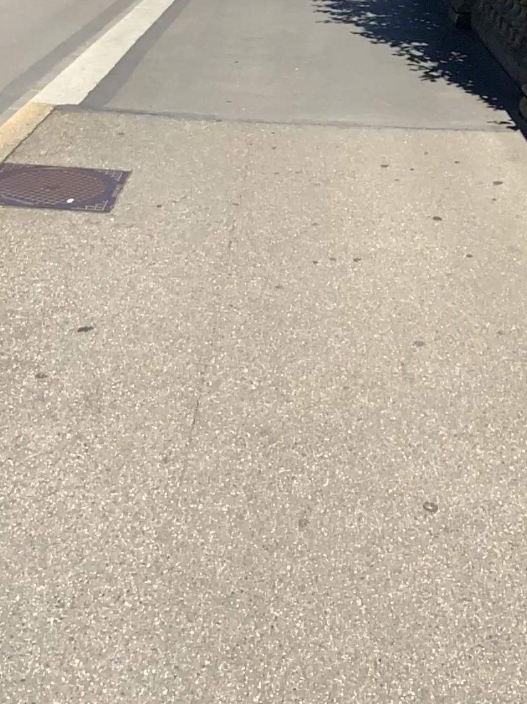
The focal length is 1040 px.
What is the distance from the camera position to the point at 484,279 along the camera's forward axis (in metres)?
3.38

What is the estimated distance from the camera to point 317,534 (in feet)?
7.16

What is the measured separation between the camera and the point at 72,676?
182cm

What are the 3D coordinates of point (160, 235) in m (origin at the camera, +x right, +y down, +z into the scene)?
(-0.35, -0.40, 3.61)

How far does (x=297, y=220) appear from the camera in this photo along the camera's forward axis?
3754 millimetres

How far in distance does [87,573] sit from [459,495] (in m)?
0.82

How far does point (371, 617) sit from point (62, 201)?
2.36 m

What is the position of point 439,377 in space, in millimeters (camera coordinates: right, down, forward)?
(473, 68, 2793)

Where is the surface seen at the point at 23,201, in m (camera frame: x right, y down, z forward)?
(-0.88, -0.56, 3.87)

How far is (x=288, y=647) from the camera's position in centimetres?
189

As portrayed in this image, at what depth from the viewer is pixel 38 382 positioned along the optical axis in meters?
2.70

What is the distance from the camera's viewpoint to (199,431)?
2527mm

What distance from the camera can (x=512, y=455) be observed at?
2.46 m

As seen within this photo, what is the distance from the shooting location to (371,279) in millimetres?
3343
